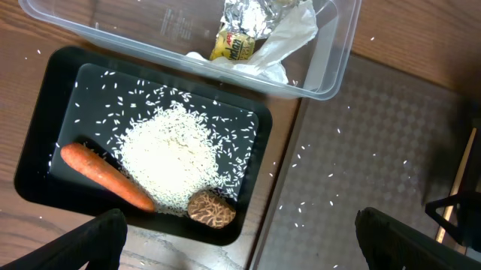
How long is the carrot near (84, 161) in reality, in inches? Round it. Roughly 5 in.
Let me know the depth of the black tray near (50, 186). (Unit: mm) Roughly 317 mm.
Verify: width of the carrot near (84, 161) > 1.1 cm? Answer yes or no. Yes.
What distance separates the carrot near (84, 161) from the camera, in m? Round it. Roughly 0.30 m.
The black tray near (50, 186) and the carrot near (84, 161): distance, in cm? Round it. Roughly 7 cm.
